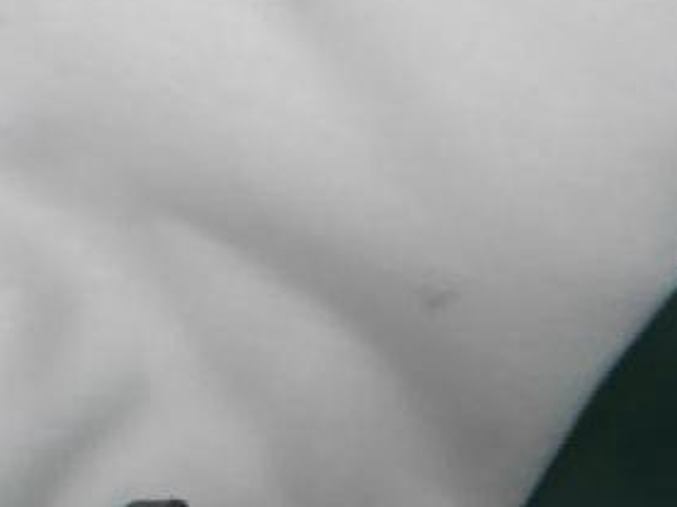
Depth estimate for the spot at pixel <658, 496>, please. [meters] about 0.157 metres
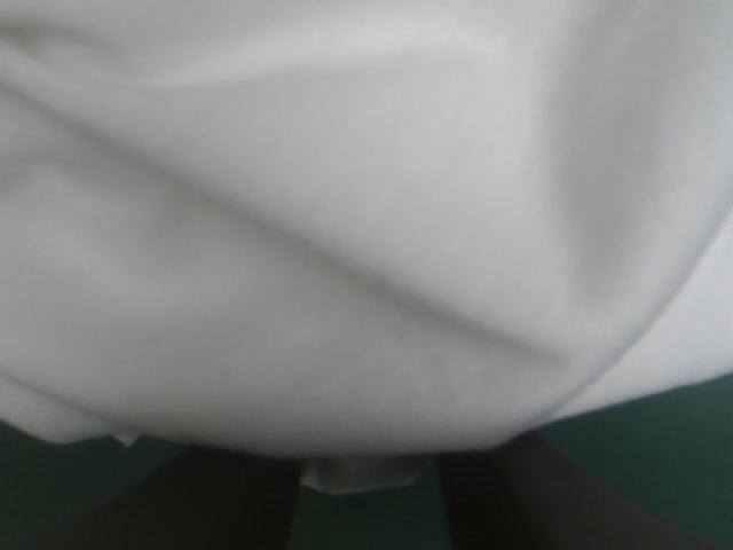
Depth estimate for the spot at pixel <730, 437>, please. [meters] about 0.111 metres
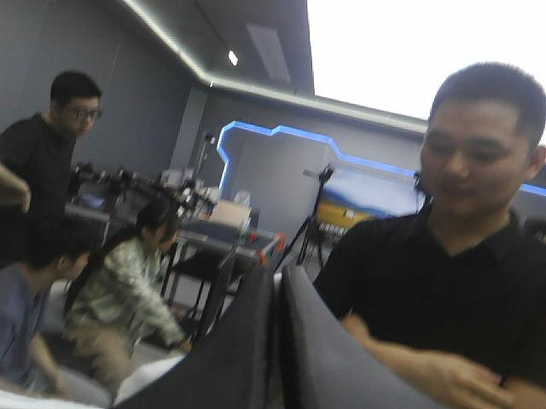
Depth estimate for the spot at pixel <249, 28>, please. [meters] about 3.102 metres
